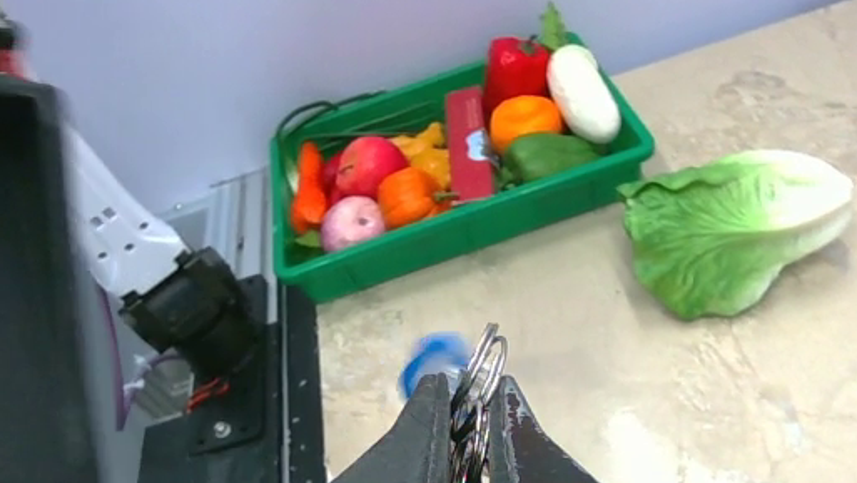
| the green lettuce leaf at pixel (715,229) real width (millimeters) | 112 |
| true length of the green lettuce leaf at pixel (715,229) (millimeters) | 167 |
